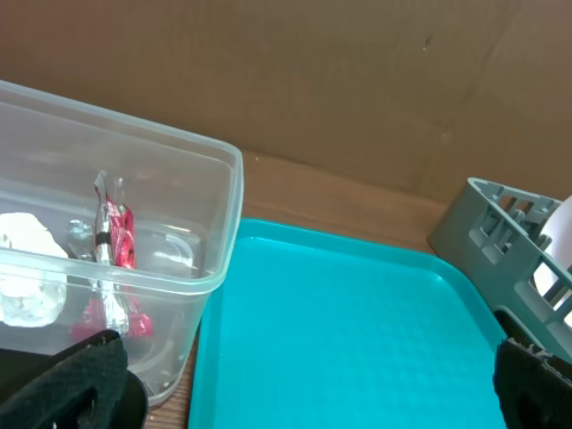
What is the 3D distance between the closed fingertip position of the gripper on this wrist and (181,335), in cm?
13.8

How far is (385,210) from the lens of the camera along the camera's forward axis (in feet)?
1.883

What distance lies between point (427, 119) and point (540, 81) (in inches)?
7.12

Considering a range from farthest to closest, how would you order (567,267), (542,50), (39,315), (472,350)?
(542,50) > (567,267) > (472,350) > (39,315)

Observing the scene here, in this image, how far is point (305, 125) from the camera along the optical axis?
59.2cm

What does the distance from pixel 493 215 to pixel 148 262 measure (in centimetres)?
37.7

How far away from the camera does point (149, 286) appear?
0.609 feet

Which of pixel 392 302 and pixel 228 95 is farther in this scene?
pixel 228 95

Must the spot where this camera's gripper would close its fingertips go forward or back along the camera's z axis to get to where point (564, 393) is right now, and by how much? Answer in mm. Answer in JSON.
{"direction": "back", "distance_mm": 28}

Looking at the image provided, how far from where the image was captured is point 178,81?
0.555m

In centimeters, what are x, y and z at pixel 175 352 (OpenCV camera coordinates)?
(-6.2, 7.8, 22.3)

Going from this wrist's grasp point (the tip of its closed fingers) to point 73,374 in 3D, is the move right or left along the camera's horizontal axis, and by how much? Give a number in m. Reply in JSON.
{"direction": "left", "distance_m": 0.047}

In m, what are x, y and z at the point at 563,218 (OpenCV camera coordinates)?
(0.340, 0.005, 0.448)

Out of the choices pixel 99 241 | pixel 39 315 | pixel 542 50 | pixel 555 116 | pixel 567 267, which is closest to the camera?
pixel 39 315

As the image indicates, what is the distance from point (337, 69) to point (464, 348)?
39.8cm

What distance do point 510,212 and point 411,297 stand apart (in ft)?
0.794

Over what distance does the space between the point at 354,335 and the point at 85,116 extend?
0.941 feet

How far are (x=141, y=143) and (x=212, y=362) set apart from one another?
184mm

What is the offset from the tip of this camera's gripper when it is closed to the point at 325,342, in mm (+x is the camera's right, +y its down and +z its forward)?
(28, 73, 227)

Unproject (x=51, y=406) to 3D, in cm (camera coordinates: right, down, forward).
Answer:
(-4.2, 3.5, 7.2)

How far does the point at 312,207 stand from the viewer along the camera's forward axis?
514 millimetres

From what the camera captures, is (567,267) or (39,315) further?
(567,267)

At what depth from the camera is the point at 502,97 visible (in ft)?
1.891

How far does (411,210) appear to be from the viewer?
0.603m

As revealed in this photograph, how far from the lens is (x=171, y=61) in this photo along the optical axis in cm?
54.1

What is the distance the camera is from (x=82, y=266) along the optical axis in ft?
0.599

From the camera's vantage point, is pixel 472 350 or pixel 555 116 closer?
pixel 472 350
